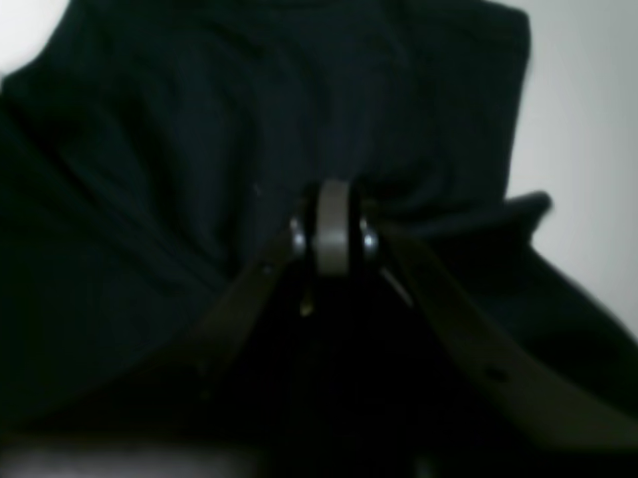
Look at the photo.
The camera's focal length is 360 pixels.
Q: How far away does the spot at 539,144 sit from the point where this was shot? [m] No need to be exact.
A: About 0.14m
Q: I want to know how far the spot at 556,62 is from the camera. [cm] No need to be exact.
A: About 15cm
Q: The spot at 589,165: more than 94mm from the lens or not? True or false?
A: True
